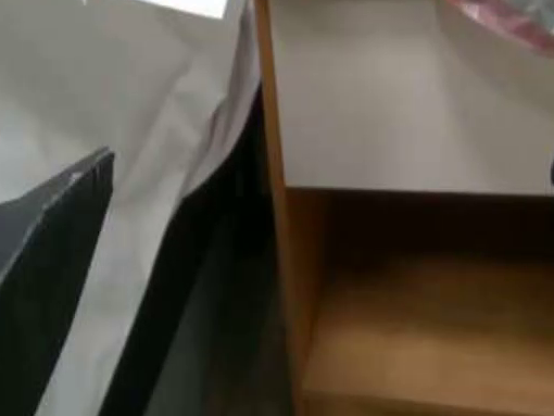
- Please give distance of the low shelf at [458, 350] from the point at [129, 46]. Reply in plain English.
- I'd say 49.5 centimetres.
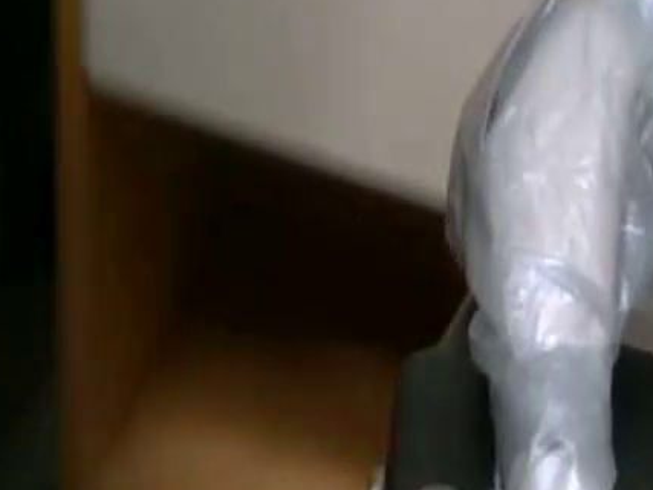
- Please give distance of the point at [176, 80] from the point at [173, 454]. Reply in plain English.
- I'd say 22.5 centimetres.
